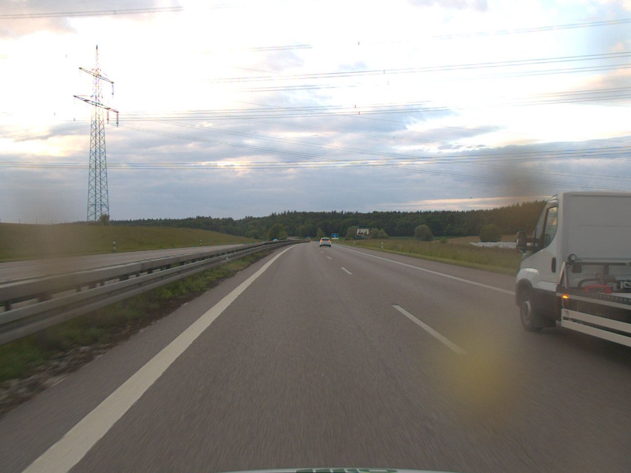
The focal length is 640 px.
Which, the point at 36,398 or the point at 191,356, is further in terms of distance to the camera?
the point at 191,356

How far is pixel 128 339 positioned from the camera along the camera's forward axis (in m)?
9.28

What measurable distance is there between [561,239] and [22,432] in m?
7.41

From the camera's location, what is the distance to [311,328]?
10604mm

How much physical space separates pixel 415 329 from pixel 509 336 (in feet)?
4.83

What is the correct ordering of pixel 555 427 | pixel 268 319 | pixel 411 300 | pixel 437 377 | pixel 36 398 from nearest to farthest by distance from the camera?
1. pixel 555 427
2. pixel 36 398
3. pixel 437 377
4. pixel 268 319
5. pixel 411 300

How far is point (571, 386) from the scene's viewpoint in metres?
6.57

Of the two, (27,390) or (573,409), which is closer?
(573,409)

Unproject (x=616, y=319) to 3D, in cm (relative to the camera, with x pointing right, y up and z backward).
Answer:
(390, -102, -828)

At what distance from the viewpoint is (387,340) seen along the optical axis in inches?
371

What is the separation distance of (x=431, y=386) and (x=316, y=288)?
1189cm

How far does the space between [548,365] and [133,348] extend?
17.3 ft

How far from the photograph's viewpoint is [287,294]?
1654 cm

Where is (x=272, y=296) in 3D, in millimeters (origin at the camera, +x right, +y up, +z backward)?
(-1078, -1428, -15951)

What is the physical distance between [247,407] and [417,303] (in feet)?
30.6

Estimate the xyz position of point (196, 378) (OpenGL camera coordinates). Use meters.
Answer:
(-1.27, -1.45, -6.78)

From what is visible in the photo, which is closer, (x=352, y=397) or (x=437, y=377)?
(x=352, y=397)

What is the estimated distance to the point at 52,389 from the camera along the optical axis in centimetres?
626

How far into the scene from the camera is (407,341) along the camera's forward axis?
9.31m

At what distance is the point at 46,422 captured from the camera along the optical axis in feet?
16.8

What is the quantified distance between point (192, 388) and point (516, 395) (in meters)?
3.14

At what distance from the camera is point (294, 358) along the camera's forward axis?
25.8ft

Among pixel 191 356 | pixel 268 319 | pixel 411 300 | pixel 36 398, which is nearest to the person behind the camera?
pixel 36 398
